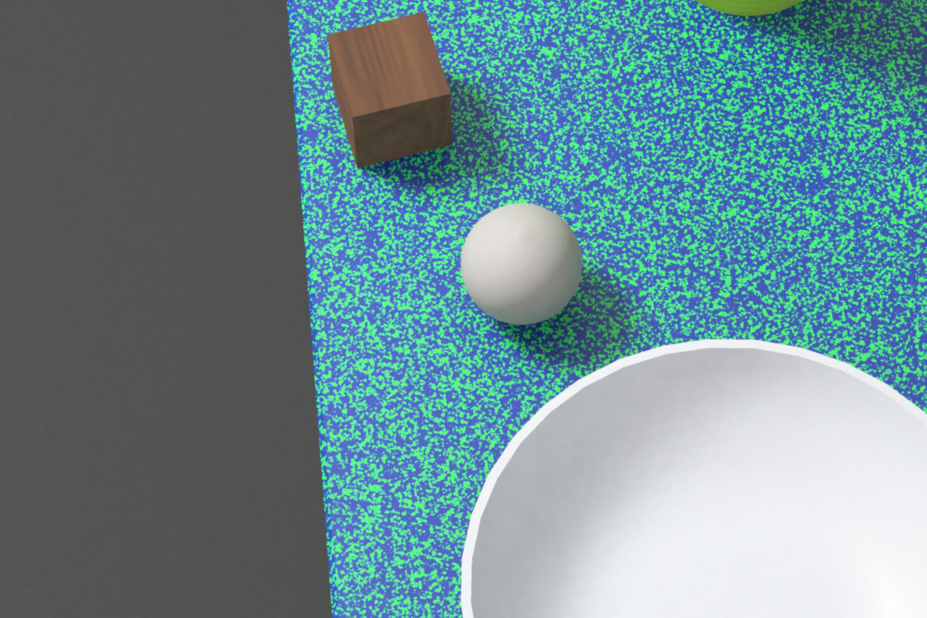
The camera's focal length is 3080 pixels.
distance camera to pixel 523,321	39.5 inches
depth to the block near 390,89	40.4 inches
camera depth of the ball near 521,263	39.0 inches
